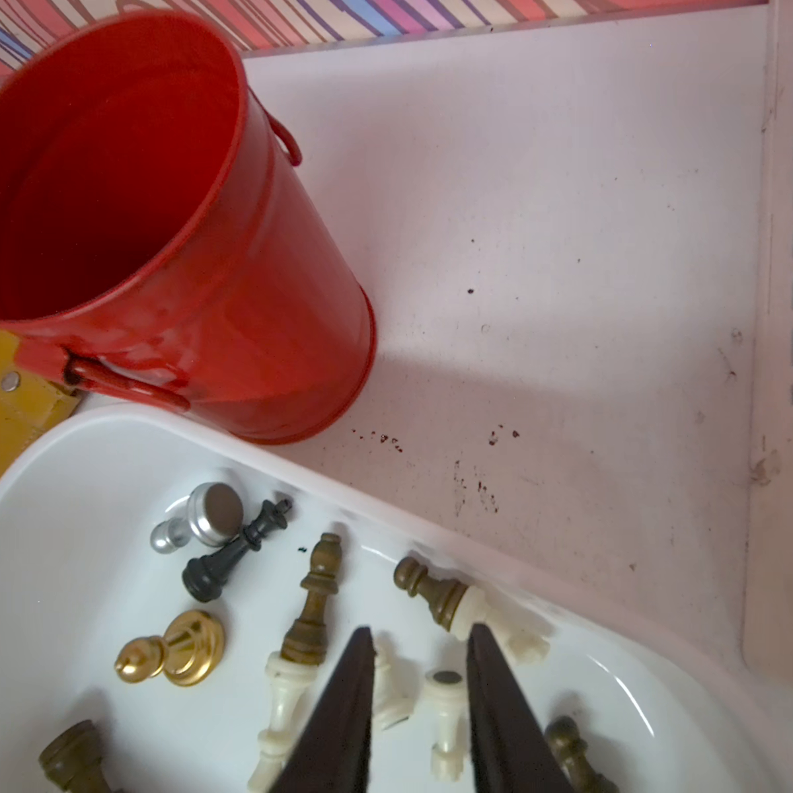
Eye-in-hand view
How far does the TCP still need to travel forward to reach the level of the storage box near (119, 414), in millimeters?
The storage box near (119, 414) is 72 mm ahead.

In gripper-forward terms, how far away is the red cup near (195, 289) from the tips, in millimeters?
Roughly 53 mm ahead of the tips.

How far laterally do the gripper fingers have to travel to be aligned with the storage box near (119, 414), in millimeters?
107 mm to the left to line up with the storage box near (119, 414).

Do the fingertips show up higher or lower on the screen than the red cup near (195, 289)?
The fingertips are lower in the picture.

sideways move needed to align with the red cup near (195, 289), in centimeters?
Roughly 6 cm to the left for the red cup near (195, 289).

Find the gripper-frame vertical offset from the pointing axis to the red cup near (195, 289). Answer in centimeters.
The up/down offset of the red cup near (195, 289) from the tool axis, in the gripper's frame, is 6 cm up.

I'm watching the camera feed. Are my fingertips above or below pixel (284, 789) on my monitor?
The fingertips appear above pixel (284, 789) in the image.

